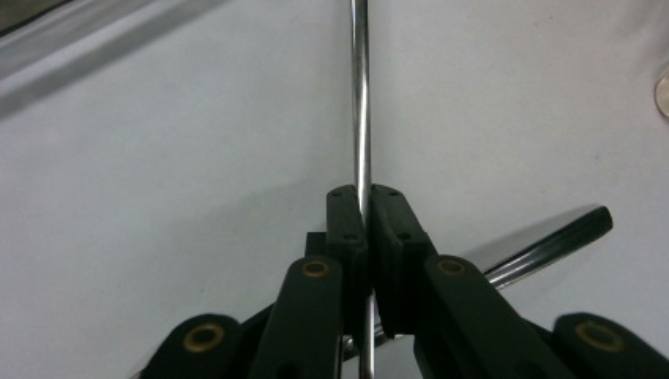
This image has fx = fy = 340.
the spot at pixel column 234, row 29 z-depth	125mm
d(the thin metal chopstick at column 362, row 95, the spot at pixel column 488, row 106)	48mm
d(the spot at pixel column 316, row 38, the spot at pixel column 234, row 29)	30mm
